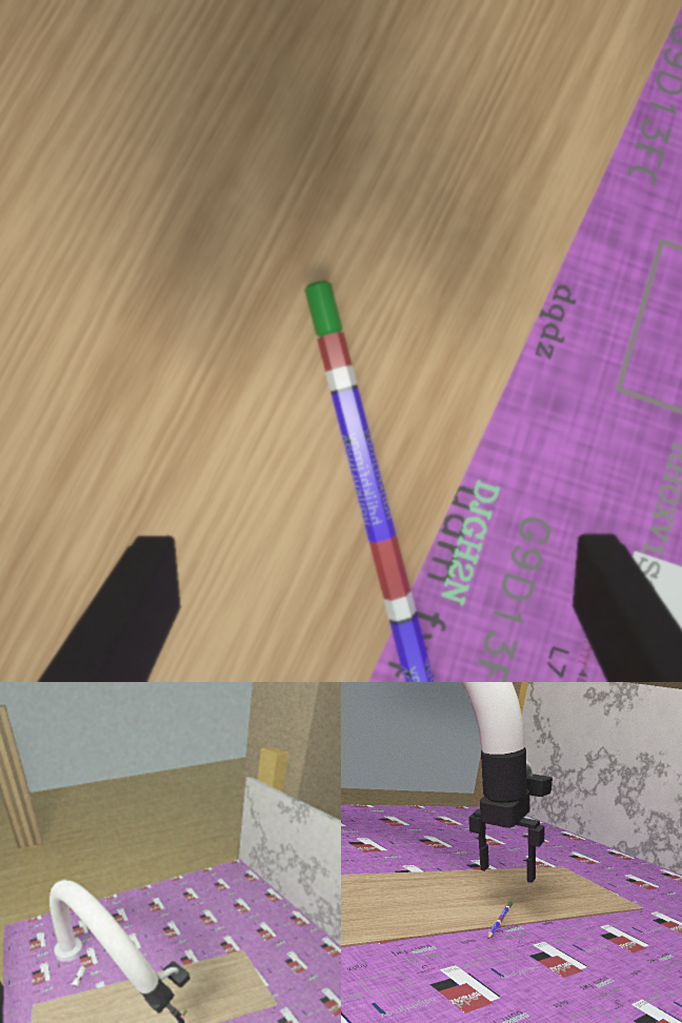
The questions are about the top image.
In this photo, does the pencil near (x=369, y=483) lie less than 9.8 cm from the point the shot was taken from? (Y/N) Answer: N
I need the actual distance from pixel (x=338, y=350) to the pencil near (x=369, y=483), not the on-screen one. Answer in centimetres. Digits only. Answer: 3.5
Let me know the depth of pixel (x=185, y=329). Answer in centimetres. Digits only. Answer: 17.4
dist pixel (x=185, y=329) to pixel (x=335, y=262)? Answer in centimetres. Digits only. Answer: 4.4
